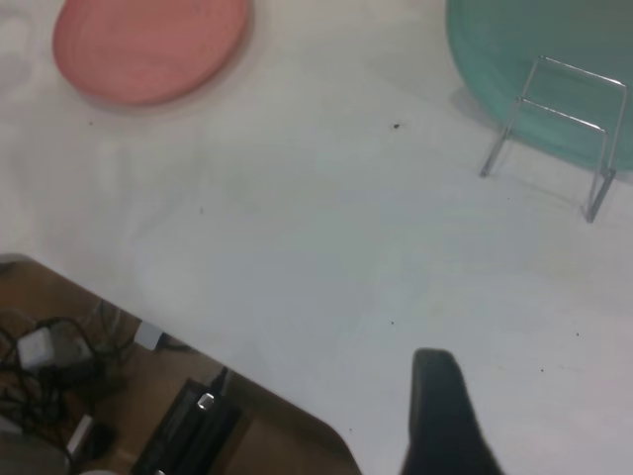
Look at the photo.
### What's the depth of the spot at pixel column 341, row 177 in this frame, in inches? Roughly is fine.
20

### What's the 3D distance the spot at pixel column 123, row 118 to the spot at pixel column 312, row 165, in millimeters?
200

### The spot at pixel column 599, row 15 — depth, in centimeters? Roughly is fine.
37

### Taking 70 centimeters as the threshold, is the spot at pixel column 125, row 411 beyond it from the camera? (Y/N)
Y

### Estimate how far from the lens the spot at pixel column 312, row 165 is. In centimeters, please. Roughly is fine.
52

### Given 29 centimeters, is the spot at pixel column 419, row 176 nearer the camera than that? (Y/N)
N

